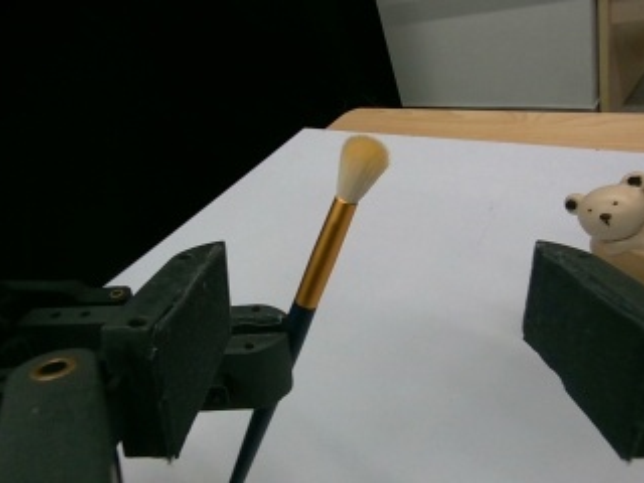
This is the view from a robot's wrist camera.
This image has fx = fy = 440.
What's the range from the camera to the brush located at (327, 240)? -> 125 mm
Let me check the distance from the spot at (264, 331) to the brush located at (327, 240). -> 37 mm
Roughly how far is the spot at (457, 212) from the spot at (522, 49) in the actual scene? -> 1271 mm
Which of the spot at (638, 300) or the spot at (457, 212) is the shorter distance from the camera? -> the spot at (638, 300)
Given 120 mm, is the spot at (79, 302) nearer the camera than that? Write 1 for yes and 0 for no. -> 0
Say the depth of the spot at (467, 349). -> 272 mm
Which of the spot at (264, 331) or the spot at (578, 445) is the shorter distance from the camera? -> the spot at (264, 331)
Check whether the distance from the camera to the spot at (522, 49) is below 1000 mm. Write 1 for yes and 0 for no. -> 0
